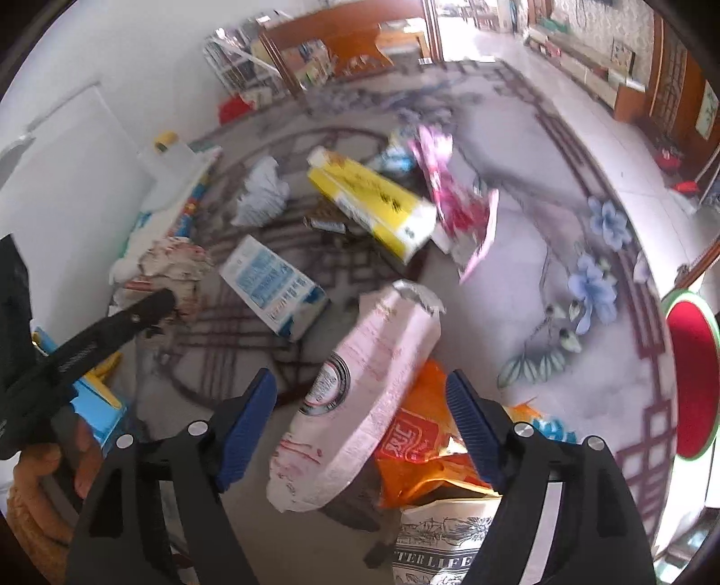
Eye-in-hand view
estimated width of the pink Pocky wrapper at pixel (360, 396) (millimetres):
53
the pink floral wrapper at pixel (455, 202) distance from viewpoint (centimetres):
22
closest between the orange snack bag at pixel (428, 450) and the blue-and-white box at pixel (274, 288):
orange snack bag
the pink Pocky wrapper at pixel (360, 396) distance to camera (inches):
6
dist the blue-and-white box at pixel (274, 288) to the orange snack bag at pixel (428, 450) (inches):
7
